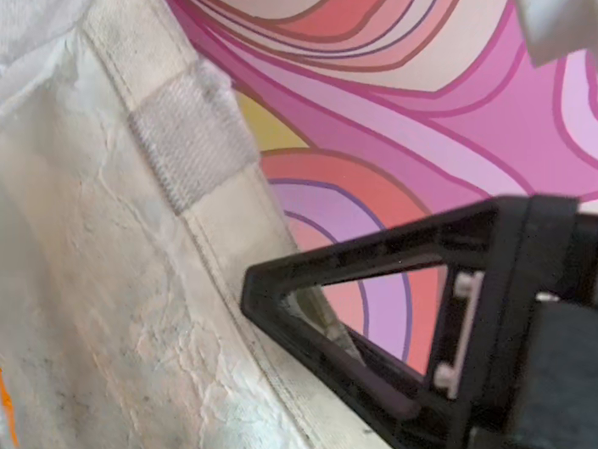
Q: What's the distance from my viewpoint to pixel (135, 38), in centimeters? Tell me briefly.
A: The camera sees pixel (135, 38) at a depth of 19.3 cm.
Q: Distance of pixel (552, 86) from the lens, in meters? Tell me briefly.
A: Pixel (552, 86) sits 0.408 m from the camera.
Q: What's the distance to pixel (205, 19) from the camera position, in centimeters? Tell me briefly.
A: From the lens, pixel (205, 19) is about 47.3 cm away.
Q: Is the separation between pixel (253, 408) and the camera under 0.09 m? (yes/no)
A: No
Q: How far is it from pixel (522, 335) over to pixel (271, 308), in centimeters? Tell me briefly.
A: The vector from pixel (522, 335) to pixel (271, 308) has a length of 6.9 cm.
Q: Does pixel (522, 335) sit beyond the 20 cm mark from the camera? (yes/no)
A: No
